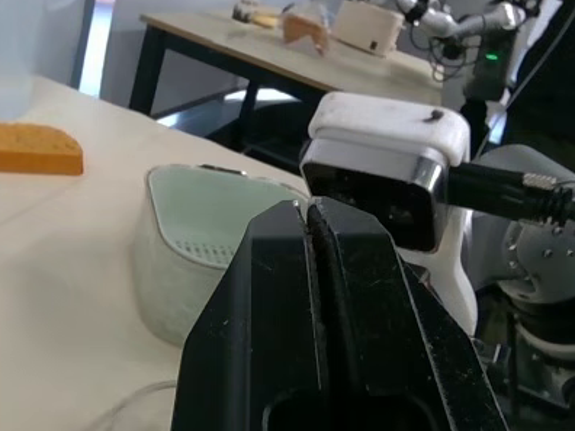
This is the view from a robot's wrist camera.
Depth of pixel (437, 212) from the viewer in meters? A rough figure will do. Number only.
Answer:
0.16
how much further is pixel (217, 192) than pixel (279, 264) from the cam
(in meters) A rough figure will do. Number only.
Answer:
0.43
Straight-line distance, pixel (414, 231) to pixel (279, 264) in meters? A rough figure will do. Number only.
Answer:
0.10
